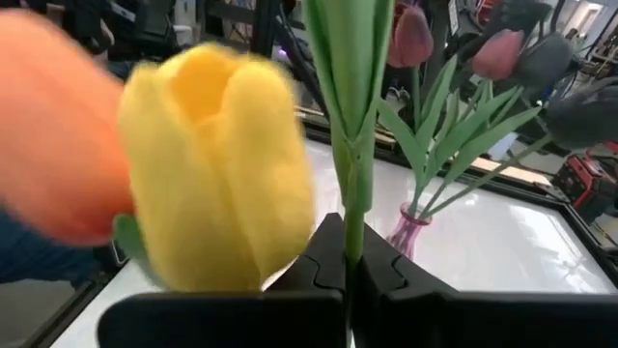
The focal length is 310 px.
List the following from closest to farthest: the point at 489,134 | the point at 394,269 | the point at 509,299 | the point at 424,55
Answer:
the point at 509,299, the point at 394,269, the point at 424,55, the point at 489,134

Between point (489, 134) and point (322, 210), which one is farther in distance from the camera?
point (322, 210)

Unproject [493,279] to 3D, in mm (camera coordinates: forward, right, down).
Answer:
(483, 282, 163)

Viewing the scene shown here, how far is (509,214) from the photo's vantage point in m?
0.659

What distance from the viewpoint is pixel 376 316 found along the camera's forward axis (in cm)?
6.5

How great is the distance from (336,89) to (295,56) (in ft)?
2.043

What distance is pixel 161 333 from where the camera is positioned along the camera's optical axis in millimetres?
36

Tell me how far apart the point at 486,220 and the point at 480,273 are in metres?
0.162

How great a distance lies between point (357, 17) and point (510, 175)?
2.870ft

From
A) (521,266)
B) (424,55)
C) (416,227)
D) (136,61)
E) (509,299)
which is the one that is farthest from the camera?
(136,61)

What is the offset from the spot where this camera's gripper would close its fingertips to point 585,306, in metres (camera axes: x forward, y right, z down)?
(-0.075, 0.020, -0.004)

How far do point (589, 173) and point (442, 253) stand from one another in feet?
8.985

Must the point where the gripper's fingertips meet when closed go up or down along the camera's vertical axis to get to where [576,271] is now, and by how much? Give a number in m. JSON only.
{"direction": "down", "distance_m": 0.150}

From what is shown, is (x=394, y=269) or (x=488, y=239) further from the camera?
(x=488, y=239)

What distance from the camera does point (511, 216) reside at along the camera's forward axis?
65.3 cm

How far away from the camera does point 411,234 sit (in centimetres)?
34.0

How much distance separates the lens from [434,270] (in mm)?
475

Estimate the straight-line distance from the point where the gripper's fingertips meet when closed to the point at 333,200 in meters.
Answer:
0.459

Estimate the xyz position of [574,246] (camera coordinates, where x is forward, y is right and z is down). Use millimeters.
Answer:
(607, 512, 140)

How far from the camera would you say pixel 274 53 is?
68.1 cm

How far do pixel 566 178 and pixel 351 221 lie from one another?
10.924 ft

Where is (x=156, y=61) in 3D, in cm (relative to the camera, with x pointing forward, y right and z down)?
(71.9, -36.1, -26.4)

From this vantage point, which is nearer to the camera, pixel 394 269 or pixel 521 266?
pixel 394 269

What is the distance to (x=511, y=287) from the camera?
1.567ft

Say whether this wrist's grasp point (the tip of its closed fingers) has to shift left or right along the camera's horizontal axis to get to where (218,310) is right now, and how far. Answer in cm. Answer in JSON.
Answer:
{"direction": "left", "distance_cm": 2.1}

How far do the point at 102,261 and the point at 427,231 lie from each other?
48.5 cm

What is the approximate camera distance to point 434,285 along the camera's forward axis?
0.060 m
